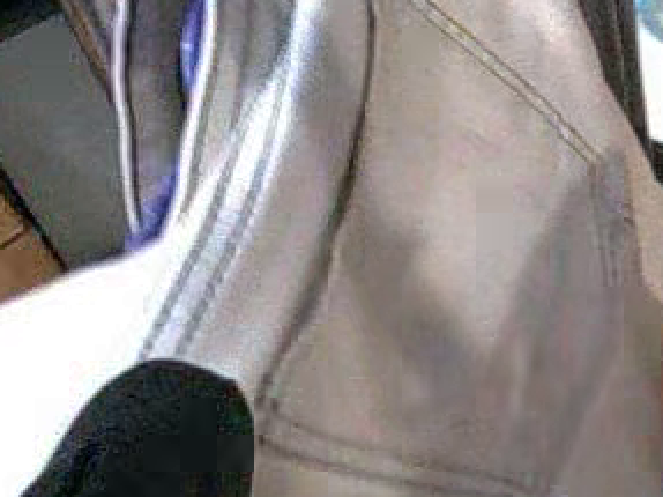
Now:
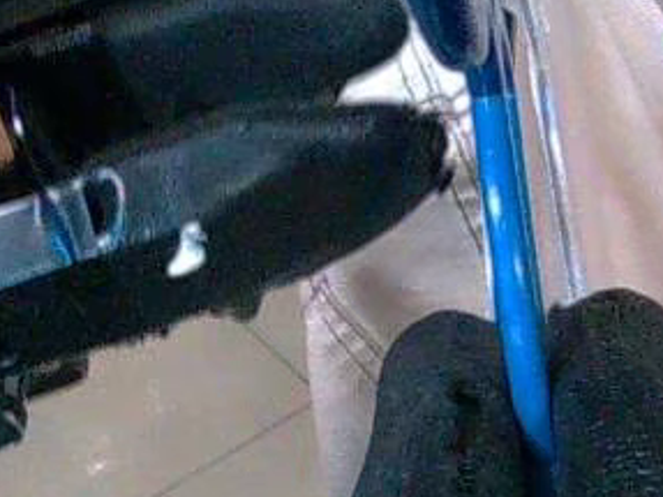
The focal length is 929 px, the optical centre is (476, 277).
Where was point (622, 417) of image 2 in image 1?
on the gripper
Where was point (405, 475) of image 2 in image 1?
on the gripper
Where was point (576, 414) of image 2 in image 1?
on the gripper
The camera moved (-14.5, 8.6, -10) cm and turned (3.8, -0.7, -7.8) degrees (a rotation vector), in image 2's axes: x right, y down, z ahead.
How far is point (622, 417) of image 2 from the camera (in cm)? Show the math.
In image 1: it moves with the camera, so can't triangulate
Depth ≈ 7.1 cm
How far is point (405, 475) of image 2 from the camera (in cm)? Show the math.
In image 1: it moves with the camera, so can't triangulate
Depth ≈ 6.8 cm
